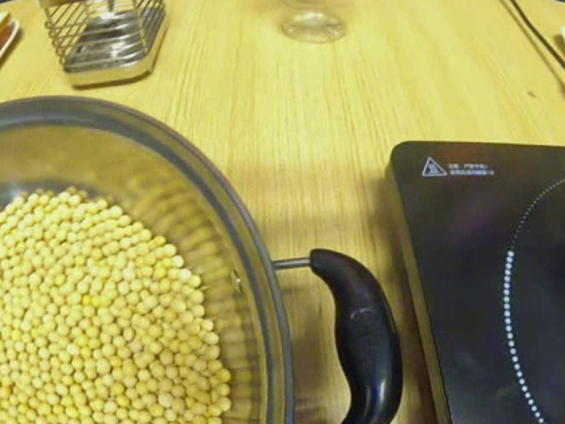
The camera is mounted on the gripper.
Length of the straight line joining the round light-wood table seen at 348,87 and the pot seen at 39,342? Report lengths in cm. Reply in plain English.
Answer: Measured point to point, the round light-wood table seen at 348,87 and the pot seen at 39,342 are 26.1 cm apart.
For the surface at 267,236 and the round light-wood table seen at 348,87, which is farther from the camera? Reply in plain English.
Answer: In terms of distance to the camera, between the surface at 267,236 and the round light-wood table seen at 348,87 the larger belongs to the round light-wood table seen at 348,87.
Tell me: the surface at 240,191 or the pot seen at 39,342, which is nearer the camera? Reply in plain English.
Answer: Looking at the surface at 240,191 and the pot seen at 39,342, the camera sits closer to the pot seen at 39,342.
Between the surface at 208,321 and the surface at 298,400, what's the distance? Report lengths in cm. Reply in plain English.
Answer: The segment joining the surface at 208,321 and the surface at 298,400 has a length of 5.9 cm.
Estimate depth: the surface at 208,321. Report lengths in cm. Reply in plain English.
Answer: The distance from the camera to the surface at 208,321 comes out to 19.1 cm.
How far does the camera sit from the surface at 411,74? Report lengths in cm. Reply in plain English.
Answer: From the look of it, the surface at 411,74 is 29.5 cm from the camera.
Determine whether the surface at 324,303 is positioned at a distance of less than 40 cm from the camera.
Answer: yes
is the camera less than 29 cm away from the surface at 305,317
Answer: yes
